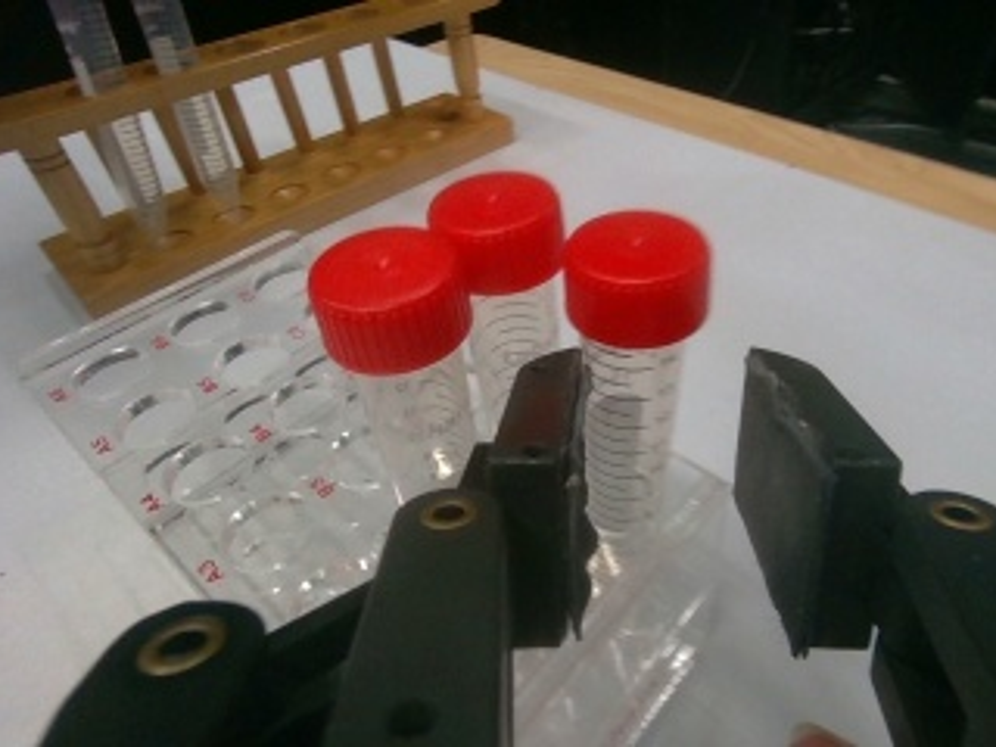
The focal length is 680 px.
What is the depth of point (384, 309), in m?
0.085
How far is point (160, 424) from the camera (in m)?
0.149
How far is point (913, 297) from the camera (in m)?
0.285
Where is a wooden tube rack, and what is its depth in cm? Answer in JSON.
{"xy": [306, 185], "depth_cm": 35.0}
